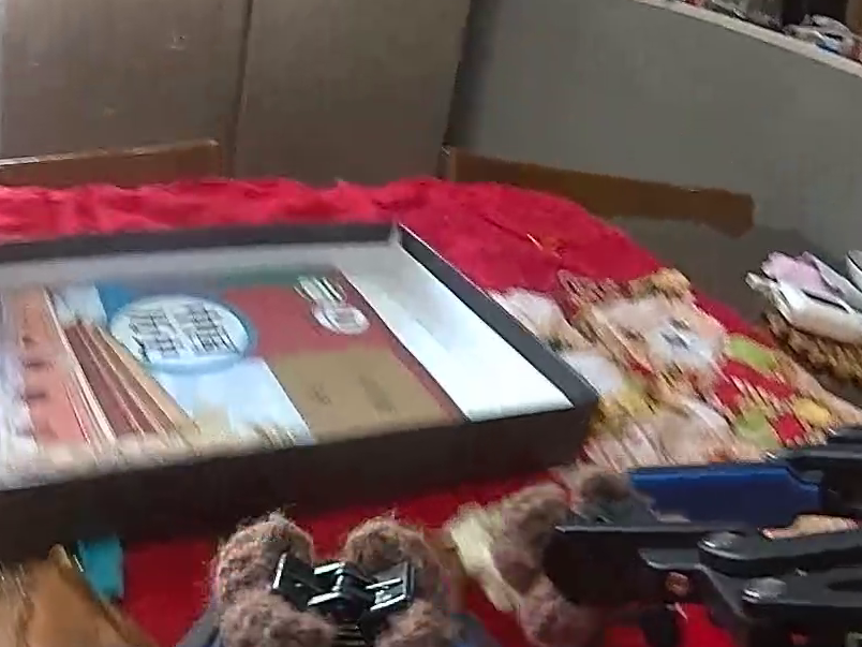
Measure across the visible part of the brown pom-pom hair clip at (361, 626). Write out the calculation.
Physical size ~ 3.9 cm
Edge pixels: (221, 637), (453, 619)
Size in pixels = sqrt((453 - 221)**2 + (637 - 619)**2) = 233 px
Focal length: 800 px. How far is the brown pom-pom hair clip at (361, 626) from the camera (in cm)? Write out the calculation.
Depth = focal length * physical size / size in pixels = 800 * 3.9 / 233 = 13.4 cm
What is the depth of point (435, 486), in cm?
35.0
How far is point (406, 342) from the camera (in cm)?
45.3
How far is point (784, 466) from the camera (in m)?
0.196
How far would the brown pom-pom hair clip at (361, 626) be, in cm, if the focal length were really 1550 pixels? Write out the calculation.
Depth = focal length * physical size / size in pixels = 1550 * 3.9 / 233 = 25.9 cm
